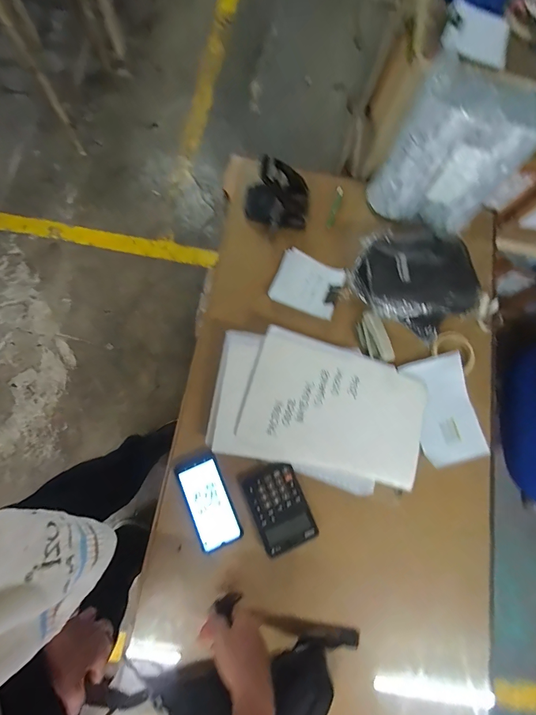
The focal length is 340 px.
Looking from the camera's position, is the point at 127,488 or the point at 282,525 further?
the point at 127,488

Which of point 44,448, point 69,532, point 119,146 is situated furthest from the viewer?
point 119,146

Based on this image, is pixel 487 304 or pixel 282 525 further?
pixel 487 304

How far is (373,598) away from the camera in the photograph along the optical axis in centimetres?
70.8

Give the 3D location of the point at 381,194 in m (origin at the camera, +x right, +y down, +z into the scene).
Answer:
(0.259, -0.372, 0.783)

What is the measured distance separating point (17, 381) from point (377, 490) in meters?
1.318

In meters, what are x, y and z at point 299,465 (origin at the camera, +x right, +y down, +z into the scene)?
(0.060, 0.208, 0.661)

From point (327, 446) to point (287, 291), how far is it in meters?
0.333

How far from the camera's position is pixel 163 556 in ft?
2.066

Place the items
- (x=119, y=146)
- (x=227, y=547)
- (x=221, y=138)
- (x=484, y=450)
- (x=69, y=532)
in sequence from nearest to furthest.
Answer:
1. (x=69, y=532)
2. (x=227, y=547)
3. (x=484, y=450)
4. (x=119, y=146)
5. (x=221, y=138)

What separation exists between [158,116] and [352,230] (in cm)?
137.0

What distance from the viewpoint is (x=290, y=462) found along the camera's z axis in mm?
658

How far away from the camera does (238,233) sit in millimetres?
801

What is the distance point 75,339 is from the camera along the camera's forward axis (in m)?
1.361

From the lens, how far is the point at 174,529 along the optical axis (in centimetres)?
63.8

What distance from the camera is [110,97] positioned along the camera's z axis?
1587mm

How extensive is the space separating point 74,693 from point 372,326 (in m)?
0.755

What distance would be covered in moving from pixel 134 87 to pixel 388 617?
2.217 metres

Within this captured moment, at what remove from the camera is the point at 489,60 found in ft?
2.050

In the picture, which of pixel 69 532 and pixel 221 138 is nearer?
pixel 69 532

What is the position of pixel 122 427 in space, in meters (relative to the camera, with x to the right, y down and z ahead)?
(-0.551, 0.265, 1.302)

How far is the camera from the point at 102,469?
0.900 metres

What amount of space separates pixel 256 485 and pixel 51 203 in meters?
1.589
